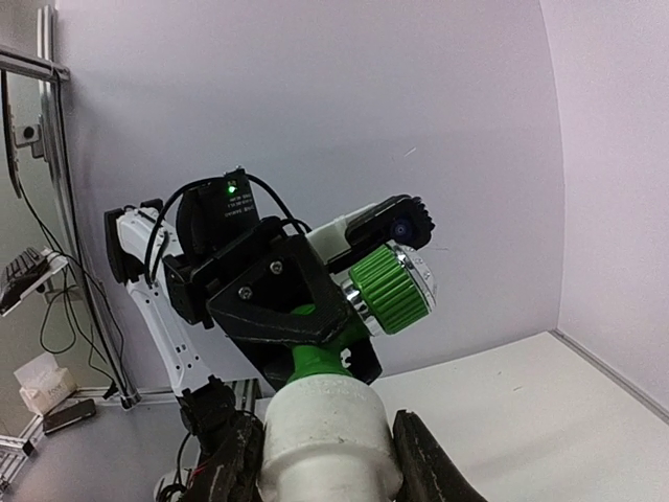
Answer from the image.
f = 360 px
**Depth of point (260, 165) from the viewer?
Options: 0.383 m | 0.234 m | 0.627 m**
0.627 m

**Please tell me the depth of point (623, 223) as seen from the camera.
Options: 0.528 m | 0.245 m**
0.528 m

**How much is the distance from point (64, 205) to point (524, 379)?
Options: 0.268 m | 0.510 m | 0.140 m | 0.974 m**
0.974 m

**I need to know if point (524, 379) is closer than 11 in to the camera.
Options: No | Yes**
No

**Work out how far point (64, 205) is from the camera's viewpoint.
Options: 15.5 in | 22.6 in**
22.6 in

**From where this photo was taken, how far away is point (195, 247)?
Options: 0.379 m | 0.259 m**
0.259 m

